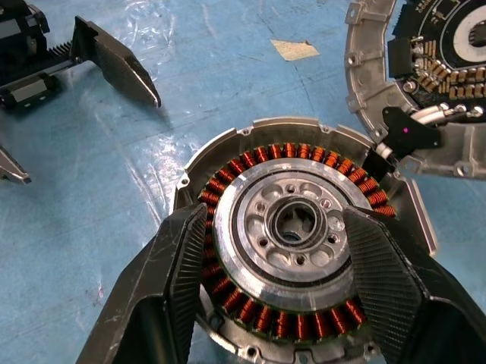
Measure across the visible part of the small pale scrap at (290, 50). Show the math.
Actual size ≈ 2.8 cm
Opposite edges: (276, 50), (317, 51)
Size in the image = sqrt((317 - 276)^2 + (51 - 50)^2) = 41 px
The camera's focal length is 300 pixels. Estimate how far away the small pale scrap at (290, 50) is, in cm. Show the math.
Distance = focal length * actual size / size in the image = 300 * 2.8 / 41 = 20.5 cm
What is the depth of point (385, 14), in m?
0.106
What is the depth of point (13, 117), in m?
0.192
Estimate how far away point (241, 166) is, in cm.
12.6
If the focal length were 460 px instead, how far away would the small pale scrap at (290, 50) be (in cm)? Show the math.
Distance = focal length * actual size / size in the image = 460 * 2.8 / 41 = 31.4 cm
